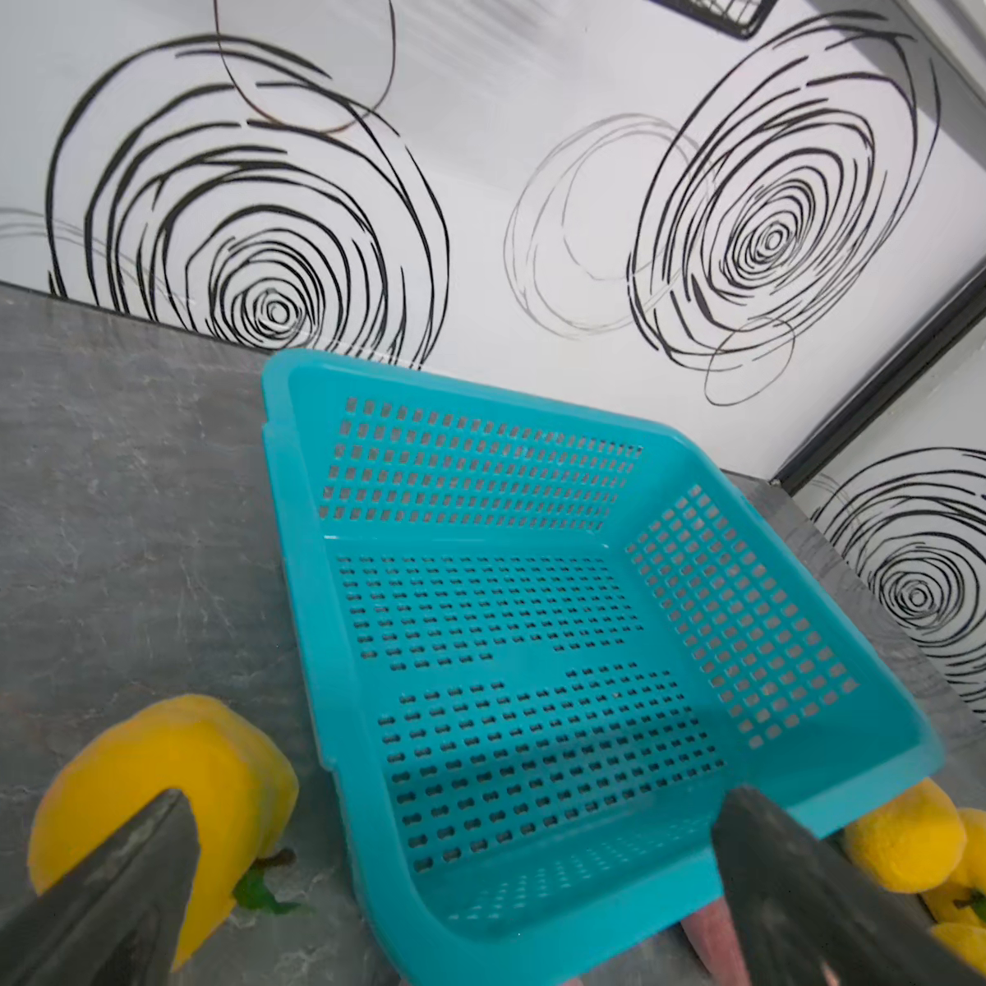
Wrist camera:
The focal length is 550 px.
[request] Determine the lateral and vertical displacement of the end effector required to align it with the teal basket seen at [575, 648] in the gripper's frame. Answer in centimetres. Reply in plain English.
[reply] Move the gripper 8.6 cm right and 17.4 cm down.
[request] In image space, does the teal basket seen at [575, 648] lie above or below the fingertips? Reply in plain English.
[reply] The teal basket seen at [575, 648] appears above the fingertips in the image.
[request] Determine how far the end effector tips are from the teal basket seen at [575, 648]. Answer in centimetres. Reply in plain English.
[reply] 30.7 cm.
